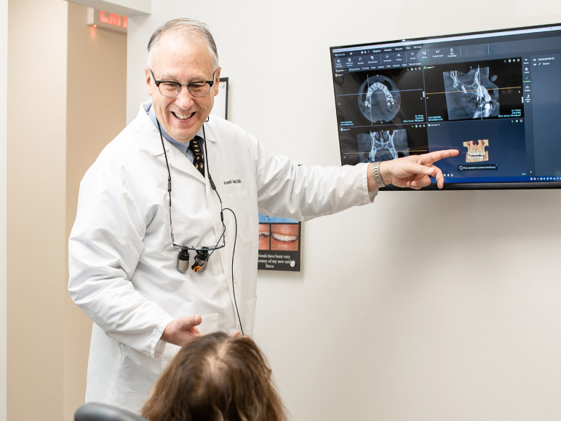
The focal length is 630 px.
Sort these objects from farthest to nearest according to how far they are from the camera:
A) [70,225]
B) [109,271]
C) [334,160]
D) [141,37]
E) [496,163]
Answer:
1. [70,225]
2. [141,37]
3. [334,160]
4. [496,163]
5. [109,271]

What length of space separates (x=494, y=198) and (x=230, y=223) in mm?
979

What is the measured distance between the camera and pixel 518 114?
2.07 metres

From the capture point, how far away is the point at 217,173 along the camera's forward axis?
2.07 meters

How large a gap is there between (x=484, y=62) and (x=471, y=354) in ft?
3.45

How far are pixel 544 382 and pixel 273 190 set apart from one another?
1.16 metres

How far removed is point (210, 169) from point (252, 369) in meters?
1.06

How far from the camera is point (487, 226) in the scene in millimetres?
2331

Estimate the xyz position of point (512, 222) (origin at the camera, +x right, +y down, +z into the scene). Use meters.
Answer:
(0.83, 0.04, 2.29)

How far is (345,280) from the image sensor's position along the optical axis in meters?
2.65

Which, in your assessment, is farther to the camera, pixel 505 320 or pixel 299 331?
pixel 299 331

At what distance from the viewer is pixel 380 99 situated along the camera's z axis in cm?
227

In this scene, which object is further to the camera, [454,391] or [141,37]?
[141,37]

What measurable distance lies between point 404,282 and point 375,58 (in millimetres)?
870

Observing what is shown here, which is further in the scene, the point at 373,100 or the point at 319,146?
the point at 319,146

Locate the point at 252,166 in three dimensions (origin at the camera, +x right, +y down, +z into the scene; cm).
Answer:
(-10, -15, 221)

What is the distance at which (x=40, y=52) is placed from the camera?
386 centimetres

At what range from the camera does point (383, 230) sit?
2.56 m

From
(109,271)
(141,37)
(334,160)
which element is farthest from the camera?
(141,37)

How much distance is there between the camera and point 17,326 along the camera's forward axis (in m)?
3.83

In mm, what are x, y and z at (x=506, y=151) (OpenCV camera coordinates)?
(744, -194, 2114)

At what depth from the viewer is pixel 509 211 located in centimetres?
229

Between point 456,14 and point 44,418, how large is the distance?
3.34 m
